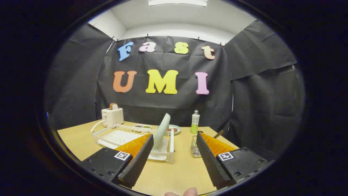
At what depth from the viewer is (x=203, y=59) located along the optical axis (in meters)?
0.98

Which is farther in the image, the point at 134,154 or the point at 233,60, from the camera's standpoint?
the point at 233,60

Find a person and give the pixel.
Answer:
(187, 192)

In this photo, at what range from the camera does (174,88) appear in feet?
3.07

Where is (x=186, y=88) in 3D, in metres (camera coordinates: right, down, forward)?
(0.108, -0.146, 0.949)

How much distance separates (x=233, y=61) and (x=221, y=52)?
259 mm

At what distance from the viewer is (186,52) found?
961 millimetres

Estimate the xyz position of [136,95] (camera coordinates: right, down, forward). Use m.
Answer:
(-0.441, -0.061, 0.892)

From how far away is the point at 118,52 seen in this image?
2.825ft

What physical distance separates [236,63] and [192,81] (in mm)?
669

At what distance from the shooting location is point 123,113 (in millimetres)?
868

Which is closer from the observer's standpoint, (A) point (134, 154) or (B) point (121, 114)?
(A) point (134, 154)

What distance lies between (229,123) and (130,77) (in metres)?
1.38

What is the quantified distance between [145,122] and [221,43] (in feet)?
5.72

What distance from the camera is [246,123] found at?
0.68 metres

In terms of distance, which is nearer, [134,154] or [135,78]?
[134,154]

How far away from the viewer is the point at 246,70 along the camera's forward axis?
68.1cm

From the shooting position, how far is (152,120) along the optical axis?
2.953 ft
